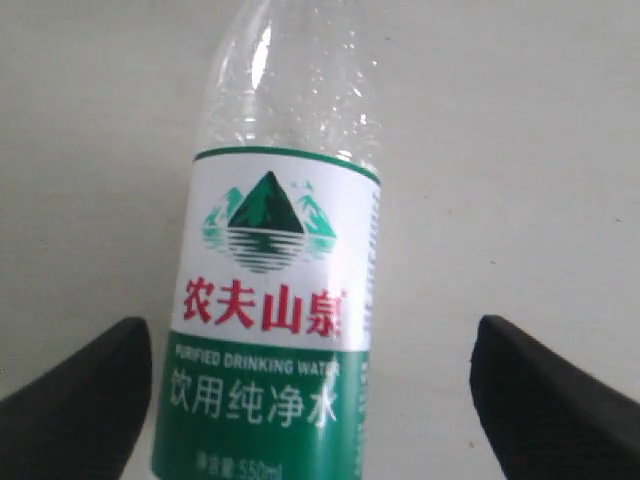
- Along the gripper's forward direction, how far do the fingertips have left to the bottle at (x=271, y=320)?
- The fingertips would draw level with the bottle at (x=271, y=320) after a forward move of 0.9 cm.
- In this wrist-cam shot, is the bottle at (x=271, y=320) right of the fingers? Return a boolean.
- False
